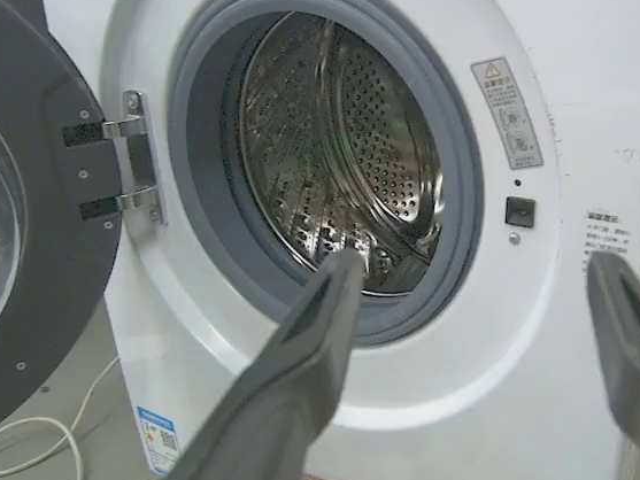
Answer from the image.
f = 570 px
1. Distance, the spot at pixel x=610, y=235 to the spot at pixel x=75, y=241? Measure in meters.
0.500 meters.
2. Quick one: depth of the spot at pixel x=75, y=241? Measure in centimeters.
61.3 centimeters.
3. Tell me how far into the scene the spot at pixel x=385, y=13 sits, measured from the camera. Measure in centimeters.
41.4 centimeters.
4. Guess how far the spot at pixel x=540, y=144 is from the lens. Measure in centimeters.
37.1 centimeters.
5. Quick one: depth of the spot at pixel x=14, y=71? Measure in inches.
21.3 inches.
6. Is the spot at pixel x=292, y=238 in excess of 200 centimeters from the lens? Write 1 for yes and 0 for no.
0
